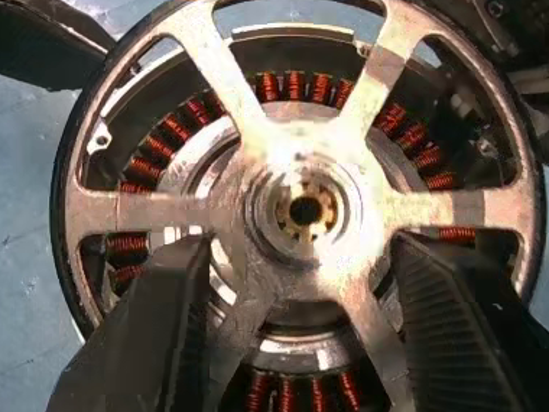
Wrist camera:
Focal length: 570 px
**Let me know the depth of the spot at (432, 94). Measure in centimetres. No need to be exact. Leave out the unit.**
10

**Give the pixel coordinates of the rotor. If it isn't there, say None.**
(302, 208)

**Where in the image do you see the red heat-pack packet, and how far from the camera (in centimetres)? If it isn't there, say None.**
None

